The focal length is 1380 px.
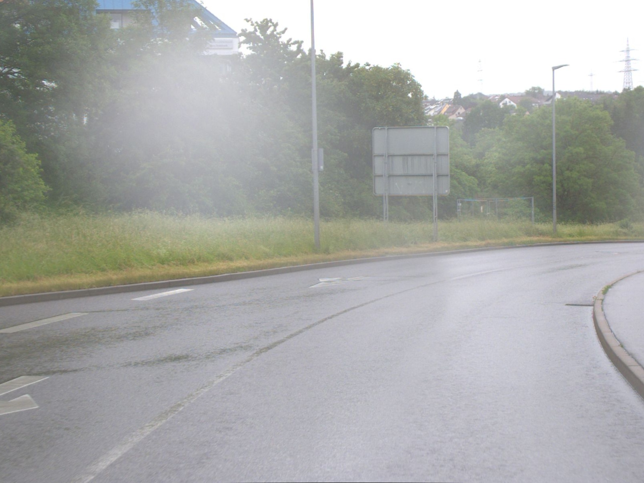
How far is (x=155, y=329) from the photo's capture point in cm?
1758

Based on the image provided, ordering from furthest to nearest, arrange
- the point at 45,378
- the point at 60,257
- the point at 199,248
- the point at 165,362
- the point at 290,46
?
the point at 290,46 → the point at 199,248 → the point at 60,257 → the point at 165,362 → the point at 45,378

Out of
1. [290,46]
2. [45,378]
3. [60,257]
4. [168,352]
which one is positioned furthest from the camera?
[290,46]

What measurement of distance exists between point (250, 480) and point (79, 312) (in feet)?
40.2

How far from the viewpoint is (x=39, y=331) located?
667 inches

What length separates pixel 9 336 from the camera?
52.7 ft

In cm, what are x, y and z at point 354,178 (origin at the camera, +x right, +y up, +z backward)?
(179, 343, -7511)

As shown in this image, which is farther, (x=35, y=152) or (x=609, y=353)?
(x=35, y=152)

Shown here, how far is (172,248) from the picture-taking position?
96.3 feet

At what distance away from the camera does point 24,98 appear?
5024cm

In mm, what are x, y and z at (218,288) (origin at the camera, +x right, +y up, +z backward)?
(-1931, -872, -25830)

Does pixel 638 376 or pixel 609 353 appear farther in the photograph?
pixel 609 353

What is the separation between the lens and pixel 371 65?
7846 centimetres

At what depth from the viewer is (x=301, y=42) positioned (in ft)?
239

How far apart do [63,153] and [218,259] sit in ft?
67.4

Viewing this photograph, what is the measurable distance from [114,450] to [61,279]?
14.9m

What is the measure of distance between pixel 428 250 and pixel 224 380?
32301 millimetres

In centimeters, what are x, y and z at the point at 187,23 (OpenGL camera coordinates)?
(-623, 1005, -6408)

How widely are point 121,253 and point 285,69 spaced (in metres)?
46.7

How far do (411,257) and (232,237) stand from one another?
23.3 ft

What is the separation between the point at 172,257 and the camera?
2893 centimetres

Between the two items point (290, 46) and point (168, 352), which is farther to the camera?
point (290, 46)

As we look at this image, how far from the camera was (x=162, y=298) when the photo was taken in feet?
75.4
